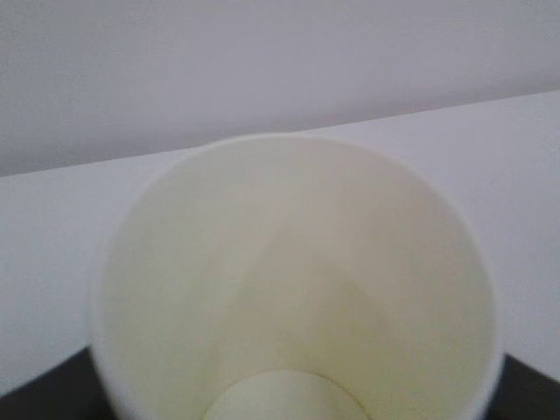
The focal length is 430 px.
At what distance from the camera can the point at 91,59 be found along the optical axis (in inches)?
10.24

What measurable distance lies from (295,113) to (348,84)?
45 millimetres

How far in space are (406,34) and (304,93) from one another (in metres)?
0.085

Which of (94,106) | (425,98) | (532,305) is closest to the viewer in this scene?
(532,305)

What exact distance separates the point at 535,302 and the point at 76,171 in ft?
0.787

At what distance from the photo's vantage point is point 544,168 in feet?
0.827

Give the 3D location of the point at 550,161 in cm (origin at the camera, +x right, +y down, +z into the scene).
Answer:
(16.1, -2.0, 25.9)

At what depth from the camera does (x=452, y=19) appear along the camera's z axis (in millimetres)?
317

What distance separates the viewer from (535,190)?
23.3 centimetres

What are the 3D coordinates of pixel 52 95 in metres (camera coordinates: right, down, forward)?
(-0.139, -0.061, 0.266)

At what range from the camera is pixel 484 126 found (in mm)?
301

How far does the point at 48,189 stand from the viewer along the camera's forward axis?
23.8 centimetres

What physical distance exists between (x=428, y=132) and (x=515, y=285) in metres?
0.144

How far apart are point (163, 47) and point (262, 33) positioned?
64 mm

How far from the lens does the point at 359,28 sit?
0.300m

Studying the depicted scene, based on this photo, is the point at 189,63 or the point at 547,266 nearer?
the point at 547,266

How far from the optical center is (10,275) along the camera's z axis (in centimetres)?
18.3

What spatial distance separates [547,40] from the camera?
0.355m

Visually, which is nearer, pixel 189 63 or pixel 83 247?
pixel 83 247

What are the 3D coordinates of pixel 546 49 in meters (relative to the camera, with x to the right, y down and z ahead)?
(0.221, -0.121, 0.360)

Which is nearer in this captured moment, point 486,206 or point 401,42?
point 486,206

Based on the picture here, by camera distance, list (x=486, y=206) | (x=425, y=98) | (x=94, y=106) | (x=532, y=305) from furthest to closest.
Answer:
(x=425, y=98), (x=94, y=106), (x=486, y=206), (x=532, y=305)

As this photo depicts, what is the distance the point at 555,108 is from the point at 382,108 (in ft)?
0.411
